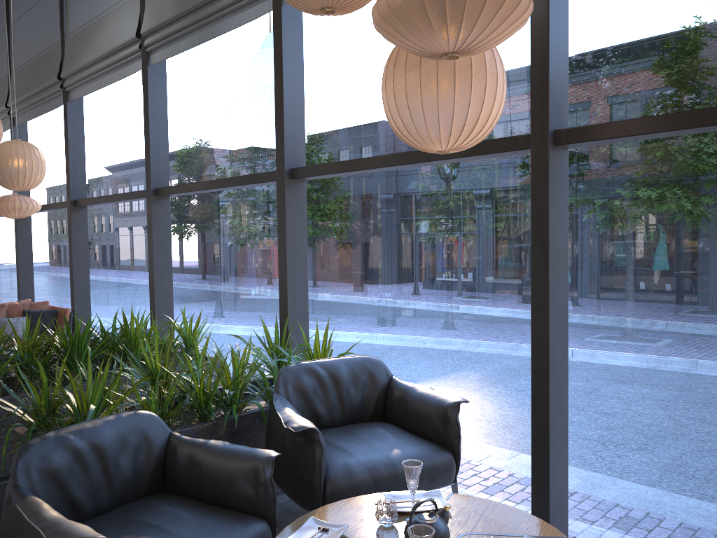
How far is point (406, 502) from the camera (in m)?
2.523
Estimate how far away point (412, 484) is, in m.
2.356
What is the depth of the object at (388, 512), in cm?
237.5
